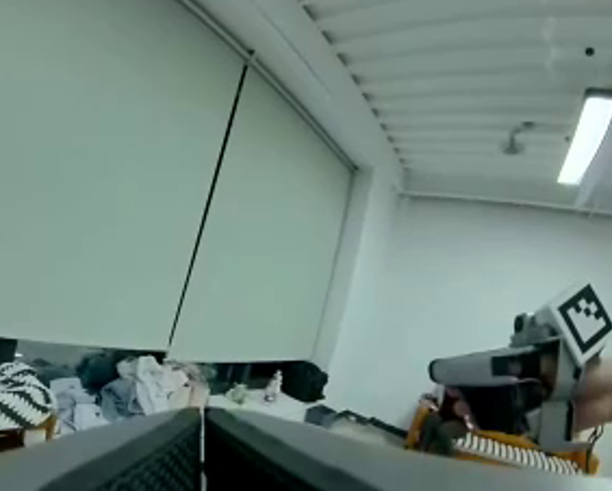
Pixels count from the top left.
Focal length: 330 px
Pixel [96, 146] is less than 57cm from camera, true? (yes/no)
No
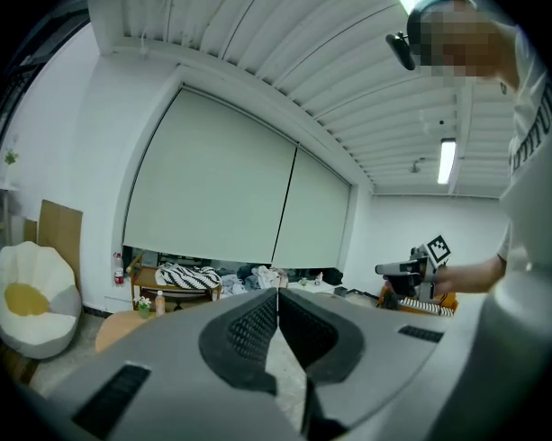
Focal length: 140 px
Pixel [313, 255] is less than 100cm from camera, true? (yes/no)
No
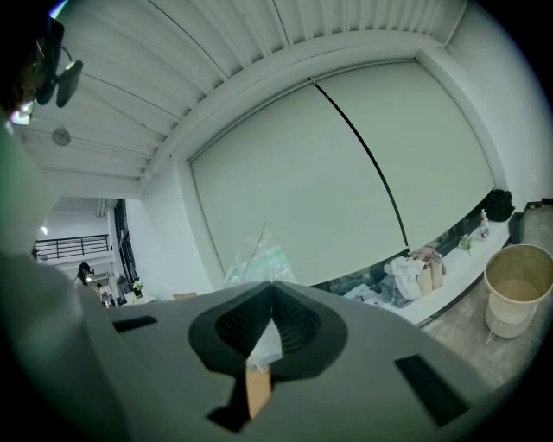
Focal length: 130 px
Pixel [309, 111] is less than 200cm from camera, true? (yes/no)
Yes
